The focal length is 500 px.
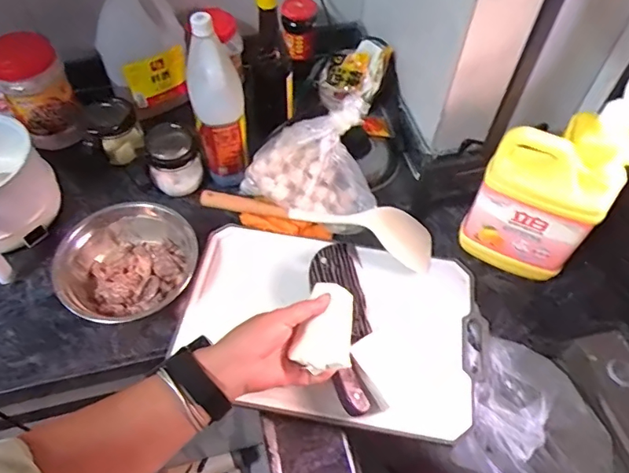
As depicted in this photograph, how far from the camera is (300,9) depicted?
851 mm

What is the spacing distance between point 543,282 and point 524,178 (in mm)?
184

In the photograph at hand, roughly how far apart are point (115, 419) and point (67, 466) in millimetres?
46

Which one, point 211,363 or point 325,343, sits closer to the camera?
point 211,363

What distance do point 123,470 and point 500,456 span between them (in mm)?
441

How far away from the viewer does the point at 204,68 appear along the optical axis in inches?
24.87

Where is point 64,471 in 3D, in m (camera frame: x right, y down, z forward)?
(-0.187, 0.175, 0.364)

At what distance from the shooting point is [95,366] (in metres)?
0.61

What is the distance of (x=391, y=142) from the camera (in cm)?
83.3

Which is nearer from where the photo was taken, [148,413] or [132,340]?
[148,413]

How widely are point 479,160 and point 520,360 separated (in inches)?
10.73

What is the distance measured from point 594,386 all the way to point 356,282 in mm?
341

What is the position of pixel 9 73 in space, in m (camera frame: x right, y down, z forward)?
(-0.442, -0.236, 0.717)

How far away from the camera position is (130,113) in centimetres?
75.8

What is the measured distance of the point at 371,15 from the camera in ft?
3.07

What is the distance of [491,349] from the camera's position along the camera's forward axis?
0.65 metres

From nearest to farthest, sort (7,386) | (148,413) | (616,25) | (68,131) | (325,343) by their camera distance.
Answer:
(148,413) < (325,343) < (7,386) < (616,25) < (68,131)

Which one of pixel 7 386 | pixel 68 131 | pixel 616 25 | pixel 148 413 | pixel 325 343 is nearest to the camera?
pixel 148 413

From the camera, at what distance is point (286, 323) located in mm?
455

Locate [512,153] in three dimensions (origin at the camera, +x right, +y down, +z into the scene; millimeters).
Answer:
(231, -97, 584)

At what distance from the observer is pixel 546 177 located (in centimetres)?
58.2

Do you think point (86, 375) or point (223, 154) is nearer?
point (86, 375)

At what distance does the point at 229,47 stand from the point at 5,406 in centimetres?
60.6
